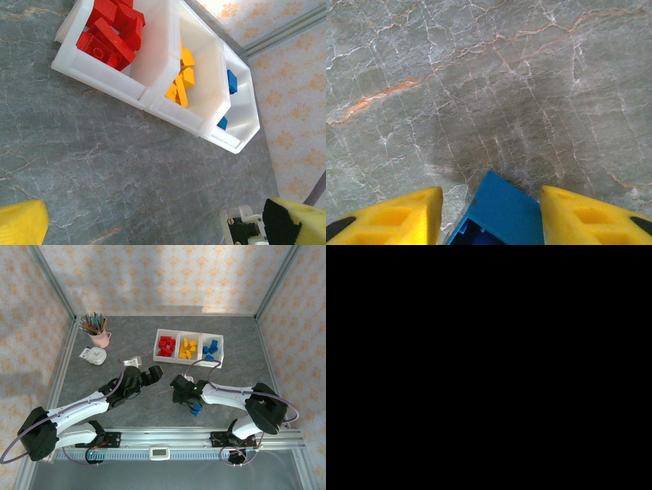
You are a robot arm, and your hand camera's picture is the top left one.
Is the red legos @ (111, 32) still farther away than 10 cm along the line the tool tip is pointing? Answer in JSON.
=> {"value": true}
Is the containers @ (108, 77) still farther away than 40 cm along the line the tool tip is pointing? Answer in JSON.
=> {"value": false}
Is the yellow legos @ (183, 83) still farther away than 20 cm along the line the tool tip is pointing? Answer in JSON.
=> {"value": true}
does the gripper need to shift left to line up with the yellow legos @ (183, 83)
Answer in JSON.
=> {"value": false}
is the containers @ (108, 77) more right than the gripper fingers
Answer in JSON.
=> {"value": false}
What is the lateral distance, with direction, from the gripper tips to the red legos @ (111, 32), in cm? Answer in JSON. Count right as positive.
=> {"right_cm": -5.4}
